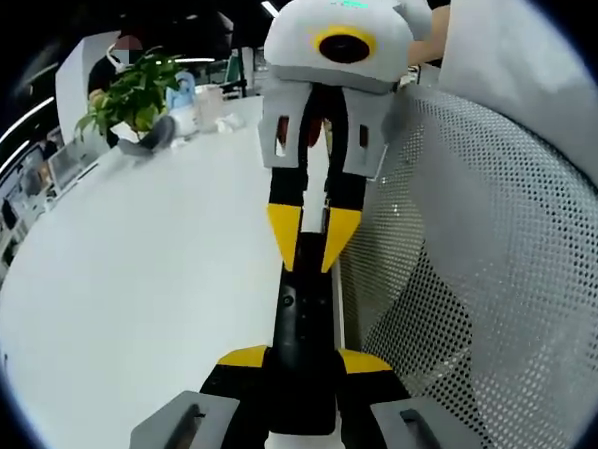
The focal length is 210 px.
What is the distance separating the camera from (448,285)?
11.6 cm

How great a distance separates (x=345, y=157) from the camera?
120 mm

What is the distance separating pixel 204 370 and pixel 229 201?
0.191 meters

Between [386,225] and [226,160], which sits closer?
[386,225]

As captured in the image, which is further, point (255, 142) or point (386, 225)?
point (255, 142)

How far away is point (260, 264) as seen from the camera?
0.577 feet

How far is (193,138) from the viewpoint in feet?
1.632

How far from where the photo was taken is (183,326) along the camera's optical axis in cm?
13.0

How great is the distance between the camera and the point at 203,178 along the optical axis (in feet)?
0.992

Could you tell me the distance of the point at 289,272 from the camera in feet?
0.452

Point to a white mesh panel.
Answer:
(476, 266)

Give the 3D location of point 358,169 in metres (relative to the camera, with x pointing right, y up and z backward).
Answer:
(0.036, 0.034, -0.122)

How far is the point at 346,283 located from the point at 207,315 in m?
0.113

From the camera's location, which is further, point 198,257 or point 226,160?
point 226,160

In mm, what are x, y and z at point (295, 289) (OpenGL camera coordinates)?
(-2, -40, -128)

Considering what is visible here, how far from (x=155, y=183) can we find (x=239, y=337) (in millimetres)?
321

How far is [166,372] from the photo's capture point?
0.100 m

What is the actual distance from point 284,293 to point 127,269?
18.2cm
